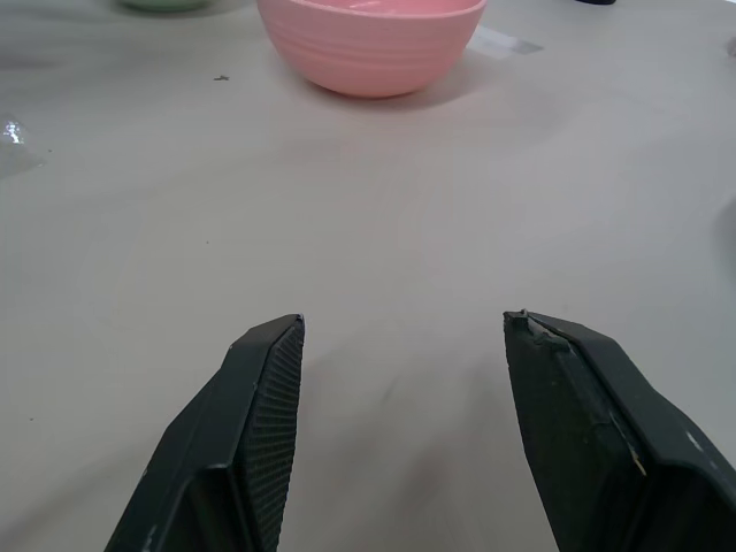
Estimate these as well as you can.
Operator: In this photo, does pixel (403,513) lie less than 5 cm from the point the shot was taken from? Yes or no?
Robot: no
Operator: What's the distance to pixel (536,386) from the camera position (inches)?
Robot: around 3.3 in
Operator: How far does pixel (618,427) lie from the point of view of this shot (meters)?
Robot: around 0.060 m
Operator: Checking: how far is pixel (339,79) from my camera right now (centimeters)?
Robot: around 25.1 cm
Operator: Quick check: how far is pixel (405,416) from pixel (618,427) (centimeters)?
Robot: around 6.8 cm
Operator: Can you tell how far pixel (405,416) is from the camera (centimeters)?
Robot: around 12.2 cm
